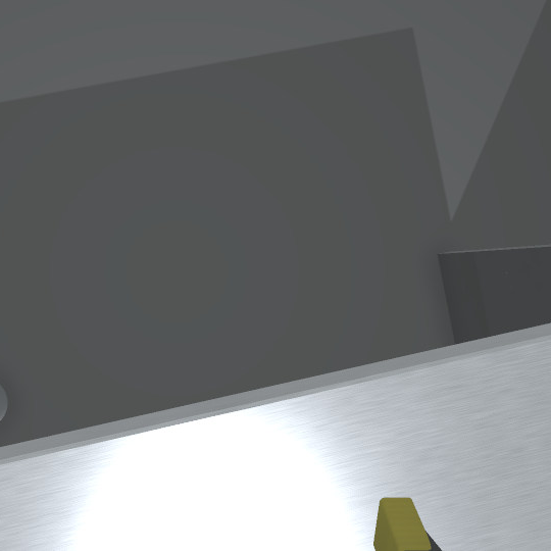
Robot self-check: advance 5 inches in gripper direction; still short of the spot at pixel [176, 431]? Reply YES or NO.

YES.

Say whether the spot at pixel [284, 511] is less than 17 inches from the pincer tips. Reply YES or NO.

YES.

